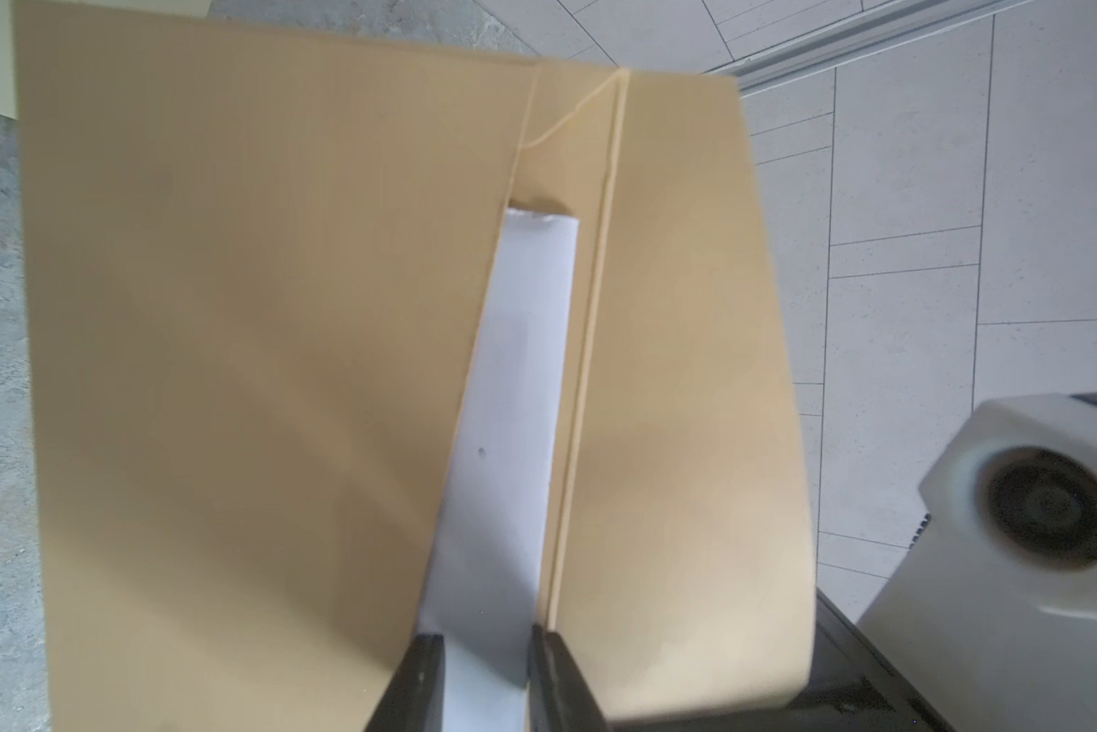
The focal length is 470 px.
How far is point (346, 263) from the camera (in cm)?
8.6
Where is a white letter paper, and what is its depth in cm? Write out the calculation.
Position in the image: (506, 414)
Edge pixels: (444, 491), (547, 504)
Apparent size = √((547 − 444)² + (504 − 491)²) = 104 px
Real size ≈ 2.0 cm
Depth = focal length × real size / apparent size = 470 × 2.0 / 104 = 9.0 cm
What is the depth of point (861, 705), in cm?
11.0
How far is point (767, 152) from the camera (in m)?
0.601
